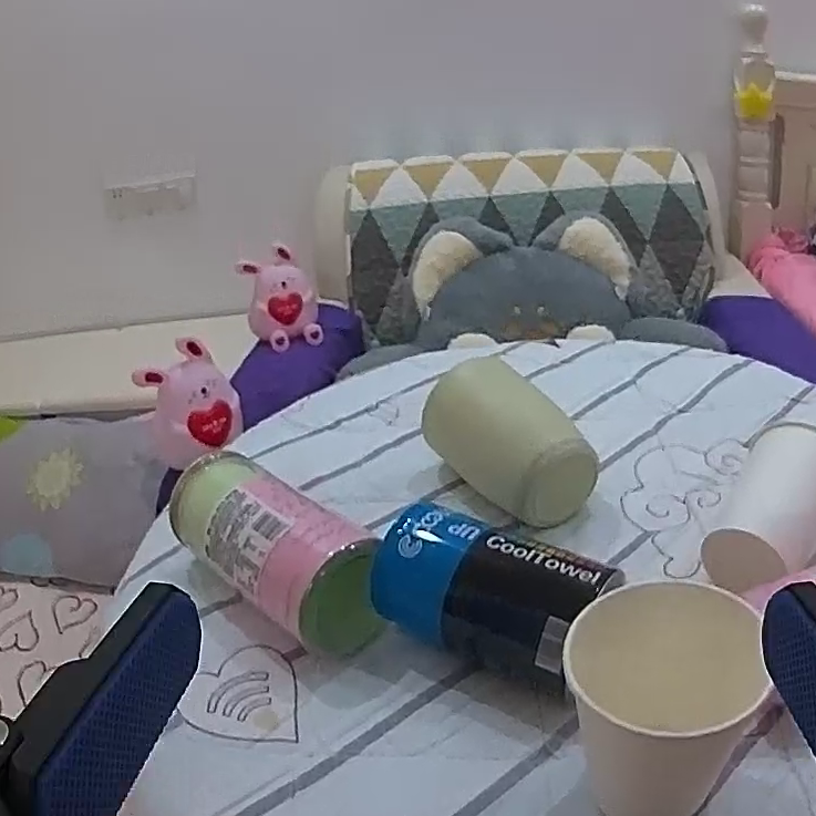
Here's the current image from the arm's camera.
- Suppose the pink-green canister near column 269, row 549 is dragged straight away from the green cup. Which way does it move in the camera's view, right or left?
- Left
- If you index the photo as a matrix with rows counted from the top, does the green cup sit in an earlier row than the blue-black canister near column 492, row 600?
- Yes
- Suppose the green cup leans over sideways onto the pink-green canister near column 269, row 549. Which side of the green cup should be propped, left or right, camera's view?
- Left
